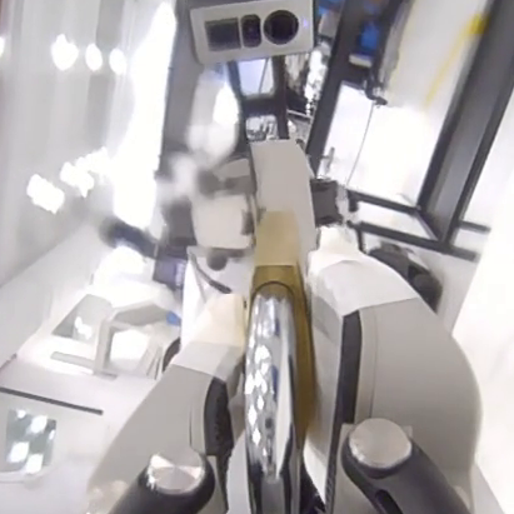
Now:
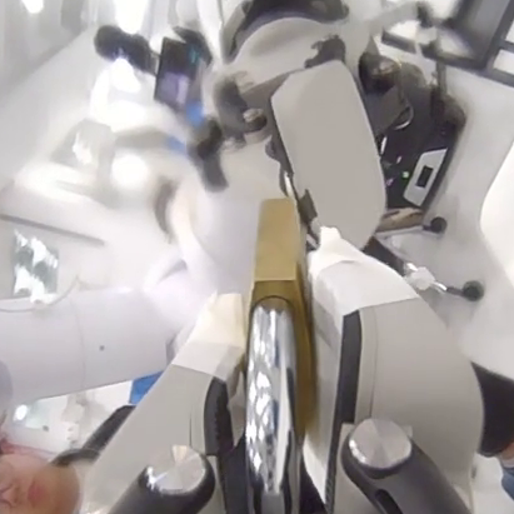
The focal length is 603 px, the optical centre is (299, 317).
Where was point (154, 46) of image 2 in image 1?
[154, 234]
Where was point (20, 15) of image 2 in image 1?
[32, 208]
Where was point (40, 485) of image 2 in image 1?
out of view
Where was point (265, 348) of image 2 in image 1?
moved
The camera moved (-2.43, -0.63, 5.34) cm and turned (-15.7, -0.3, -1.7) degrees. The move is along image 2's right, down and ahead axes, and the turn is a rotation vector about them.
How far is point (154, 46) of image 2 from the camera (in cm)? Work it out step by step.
In image 1: (154, 234)
Lens distortion: small
Corrected for the turn = (154, 234) rotated by (15.7, 0.3, 1.7) degrees = (151, 50)
Shift in y = 50 − 46 = 4 px, too small to triangulate
Depth by eye ≈ 239.6 cm
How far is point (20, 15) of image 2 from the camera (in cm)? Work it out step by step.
In image 1: (32, 208)
Lens distortion: too large to triangulate
Depth by eye ≈ 502.3 cm
